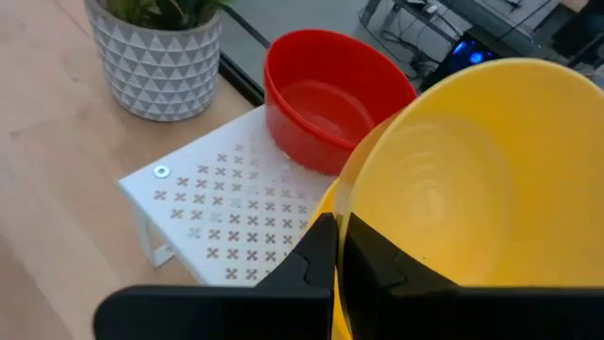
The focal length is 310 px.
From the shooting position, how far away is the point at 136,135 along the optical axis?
1.166ft

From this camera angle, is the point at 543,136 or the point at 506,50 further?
the point at 506,50

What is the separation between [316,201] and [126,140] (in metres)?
0.255

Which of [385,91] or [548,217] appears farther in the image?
[385,91]

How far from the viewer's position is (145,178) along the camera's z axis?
0.186 metres

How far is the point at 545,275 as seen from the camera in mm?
138

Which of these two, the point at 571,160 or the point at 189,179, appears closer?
the point at 571,160

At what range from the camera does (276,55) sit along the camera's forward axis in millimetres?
217

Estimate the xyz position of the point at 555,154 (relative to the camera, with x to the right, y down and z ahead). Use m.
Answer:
(0.110, -0.007, 0.132)

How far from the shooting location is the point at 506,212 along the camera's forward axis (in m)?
0.149

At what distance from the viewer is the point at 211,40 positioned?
32.4 cm

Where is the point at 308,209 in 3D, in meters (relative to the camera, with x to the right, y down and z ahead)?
(0.004, 0.026, 0.211)

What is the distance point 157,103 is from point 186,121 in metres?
0.048

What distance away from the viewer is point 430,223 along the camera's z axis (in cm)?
14.5

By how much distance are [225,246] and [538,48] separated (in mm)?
2475

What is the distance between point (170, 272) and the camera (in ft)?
0.938

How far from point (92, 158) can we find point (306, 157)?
0.831ft
